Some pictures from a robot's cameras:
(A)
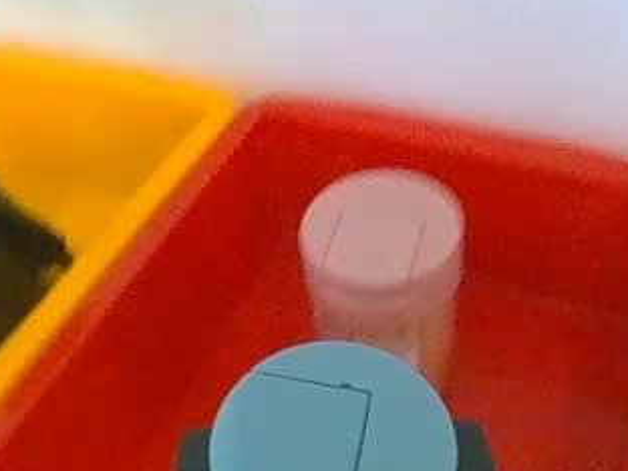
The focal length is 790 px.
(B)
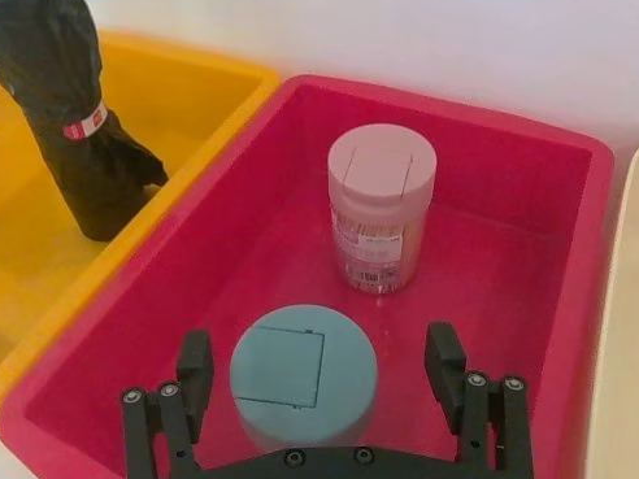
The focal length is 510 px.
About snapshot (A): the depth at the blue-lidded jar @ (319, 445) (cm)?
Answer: 13.9
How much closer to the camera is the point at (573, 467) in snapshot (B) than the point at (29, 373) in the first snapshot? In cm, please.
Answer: 7.9
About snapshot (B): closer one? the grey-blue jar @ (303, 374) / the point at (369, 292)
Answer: grey-blue jar @ (303, 374)
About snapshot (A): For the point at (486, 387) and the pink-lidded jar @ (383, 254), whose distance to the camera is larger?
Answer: point at (486, 387)
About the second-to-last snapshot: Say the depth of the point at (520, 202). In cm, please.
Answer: 29.4
